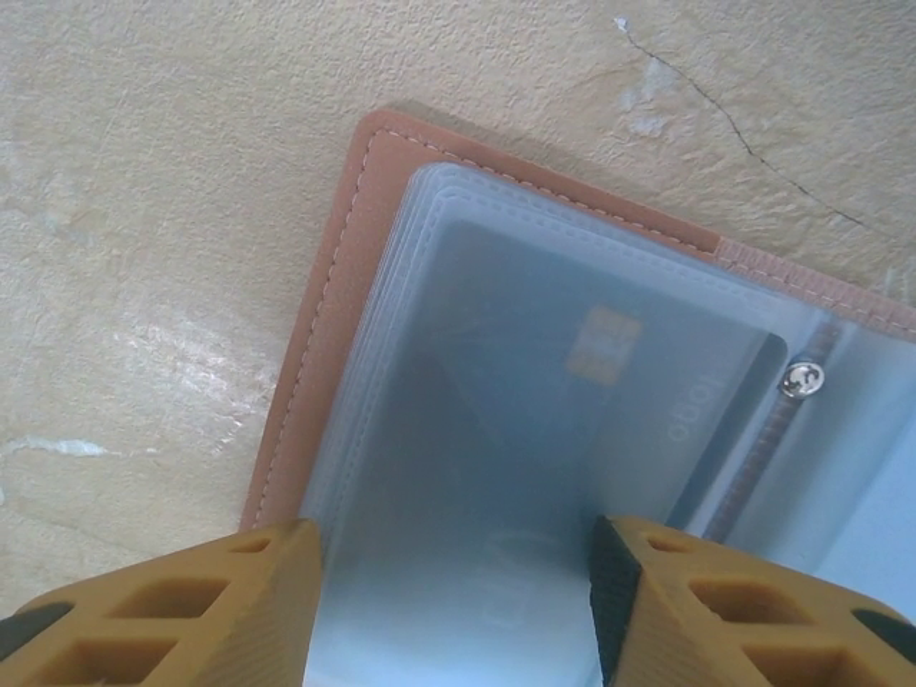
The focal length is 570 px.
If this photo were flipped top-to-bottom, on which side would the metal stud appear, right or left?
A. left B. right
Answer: B.
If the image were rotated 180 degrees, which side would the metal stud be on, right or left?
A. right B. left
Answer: B.
